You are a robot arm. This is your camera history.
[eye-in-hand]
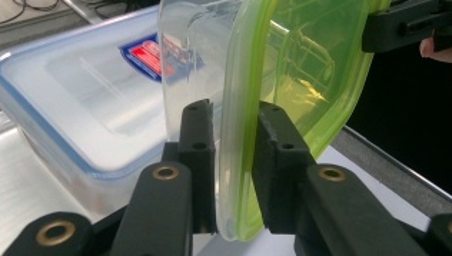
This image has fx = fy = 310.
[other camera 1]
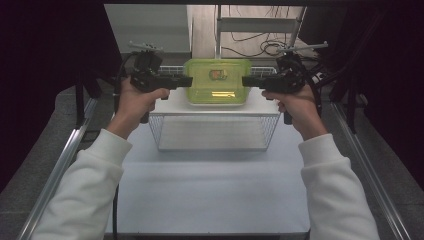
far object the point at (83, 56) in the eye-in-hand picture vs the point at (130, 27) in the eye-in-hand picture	The point at (130, 27) in the eye-in-hand picture
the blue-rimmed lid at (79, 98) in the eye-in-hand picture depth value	18.7 centimeters
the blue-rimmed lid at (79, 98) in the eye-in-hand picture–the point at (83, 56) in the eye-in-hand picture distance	4.1 centimeters
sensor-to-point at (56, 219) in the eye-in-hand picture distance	6.1 centimeters
